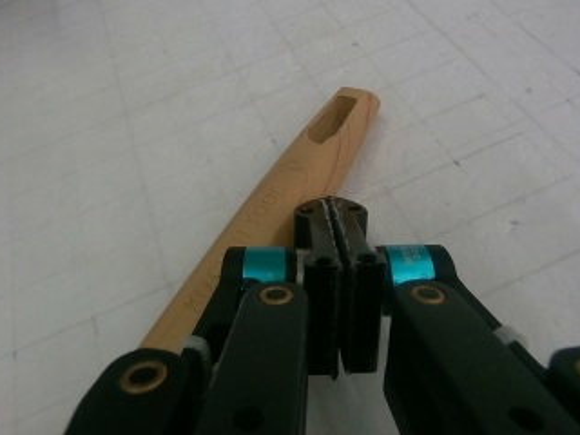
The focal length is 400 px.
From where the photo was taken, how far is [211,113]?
5.82 inches

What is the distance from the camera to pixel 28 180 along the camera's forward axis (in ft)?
0.473

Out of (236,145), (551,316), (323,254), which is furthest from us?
(236,145)

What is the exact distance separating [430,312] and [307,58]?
12.2 centimetres

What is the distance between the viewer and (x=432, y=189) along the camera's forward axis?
11.7 cm

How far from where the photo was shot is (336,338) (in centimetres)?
7.3

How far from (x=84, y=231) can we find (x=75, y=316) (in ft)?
0.095

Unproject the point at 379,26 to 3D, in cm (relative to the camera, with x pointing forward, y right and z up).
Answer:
(15.8, 3.6, 7.7)

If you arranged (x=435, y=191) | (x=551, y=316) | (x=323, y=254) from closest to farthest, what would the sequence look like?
(x=323, y=254), (x=551, y=316), (x=435, y=191)

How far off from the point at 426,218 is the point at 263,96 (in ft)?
0.247

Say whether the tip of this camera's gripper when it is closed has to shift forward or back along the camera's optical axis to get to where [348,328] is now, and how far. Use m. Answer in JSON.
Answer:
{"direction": "back", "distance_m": 0.040}

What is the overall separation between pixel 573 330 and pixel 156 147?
136 mm

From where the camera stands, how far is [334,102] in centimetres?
11.9

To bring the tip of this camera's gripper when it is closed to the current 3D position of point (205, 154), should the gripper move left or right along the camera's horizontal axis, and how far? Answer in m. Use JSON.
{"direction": "left", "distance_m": 0.037}

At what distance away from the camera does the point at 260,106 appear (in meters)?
0.146

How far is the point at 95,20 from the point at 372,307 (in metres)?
0.201

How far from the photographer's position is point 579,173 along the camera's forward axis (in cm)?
11.3

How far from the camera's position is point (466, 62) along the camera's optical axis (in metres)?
0.141

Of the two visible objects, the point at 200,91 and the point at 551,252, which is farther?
the point at 200,91

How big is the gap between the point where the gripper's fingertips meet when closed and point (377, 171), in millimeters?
31

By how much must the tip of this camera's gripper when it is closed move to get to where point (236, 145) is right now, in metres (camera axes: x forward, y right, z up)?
(0.025, -0.026, 0.031)

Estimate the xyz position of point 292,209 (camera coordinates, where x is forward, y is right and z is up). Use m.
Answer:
(0.096, 0.001, 0.002)

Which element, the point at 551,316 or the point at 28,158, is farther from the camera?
the point at 28,158

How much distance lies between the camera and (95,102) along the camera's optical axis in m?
0.161

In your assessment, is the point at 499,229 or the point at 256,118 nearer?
the point at 499,229

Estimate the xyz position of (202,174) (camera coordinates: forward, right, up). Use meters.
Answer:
(0.133, -0.030, 0.014)

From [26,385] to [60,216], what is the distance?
0.178 ft
